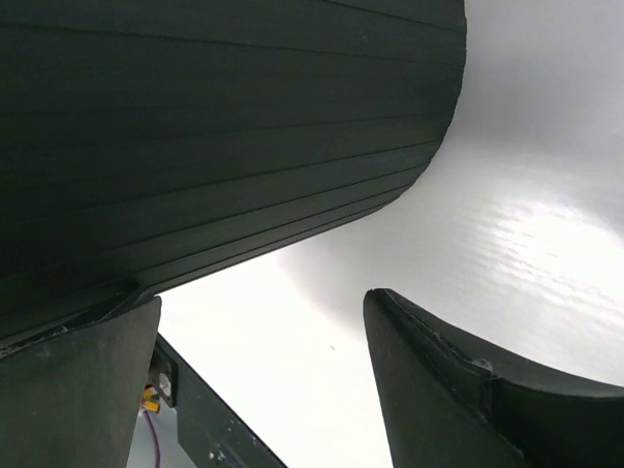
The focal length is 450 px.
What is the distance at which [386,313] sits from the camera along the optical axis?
0.421 feet

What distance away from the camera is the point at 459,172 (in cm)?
22.2

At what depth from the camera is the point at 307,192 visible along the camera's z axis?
0.167m

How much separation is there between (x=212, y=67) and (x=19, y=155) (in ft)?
0.169

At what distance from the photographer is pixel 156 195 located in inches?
4.62

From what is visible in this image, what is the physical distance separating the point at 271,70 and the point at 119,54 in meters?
0.046

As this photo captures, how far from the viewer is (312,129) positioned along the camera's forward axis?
15.1cm

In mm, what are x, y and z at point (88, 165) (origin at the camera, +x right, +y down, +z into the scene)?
(-53, -16, 100)

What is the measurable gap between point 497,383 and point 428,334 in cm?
3.0

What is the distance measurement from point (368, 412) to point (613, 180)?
0.201 meters

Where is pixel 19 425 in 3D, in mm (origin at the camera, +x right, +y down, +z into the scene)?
(-45, 29, 63)

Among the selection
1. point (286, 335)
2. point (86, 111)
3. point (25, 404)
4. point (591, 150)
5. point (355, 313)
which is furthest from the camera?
point (286, 335)

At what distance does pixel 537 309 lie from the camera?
209 mm

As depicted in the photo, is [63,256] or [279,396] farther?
[279,396]

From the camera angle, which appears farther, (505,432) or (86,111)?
(86,111)

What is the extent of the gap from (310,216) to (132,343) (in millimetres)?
87

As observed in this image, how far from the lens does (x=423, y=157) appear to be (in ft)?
0.733

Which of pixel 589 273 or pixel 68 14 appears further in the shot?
pixel 589 273

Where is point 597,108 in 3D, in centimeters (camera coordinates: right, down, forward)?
(10.7, -4.7, 17.8)

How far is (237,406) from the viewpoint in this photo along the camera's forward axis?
43.5 cm

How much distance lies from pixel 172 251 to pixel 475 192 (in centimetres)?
15.0

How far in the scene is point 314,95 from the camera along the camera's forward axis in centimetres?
14.5

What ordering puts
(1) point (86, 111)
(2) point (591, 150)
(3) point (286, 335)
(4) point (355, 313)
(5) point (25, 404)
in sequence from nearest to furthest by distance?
(5) point (25, 404)
(1) point (86, 111)
(2) point (591, 150)
(4) point (355, 313)
(3) point (286, 335)
